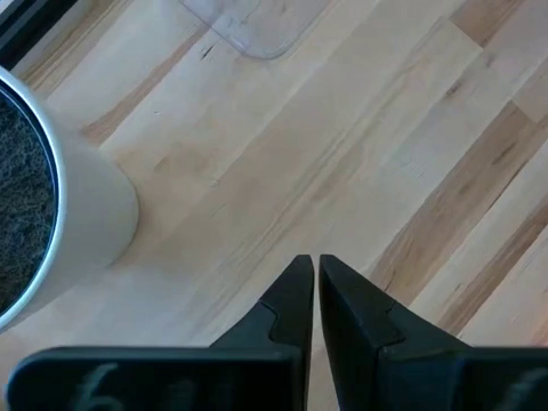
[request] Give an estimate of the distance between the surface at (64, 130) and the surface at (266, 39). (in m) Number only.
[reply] 0.187
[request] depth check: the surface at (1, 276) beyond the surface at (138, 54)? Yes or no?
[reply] No
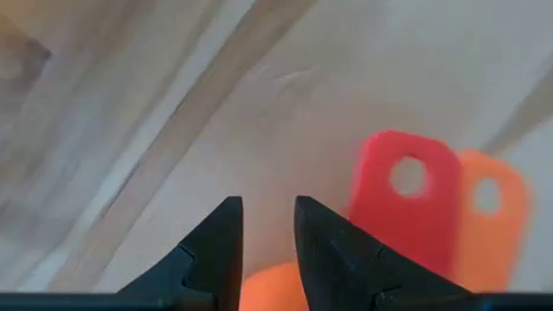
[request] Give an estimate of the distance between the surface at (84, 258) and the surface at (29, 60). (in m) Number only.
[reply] 0.080
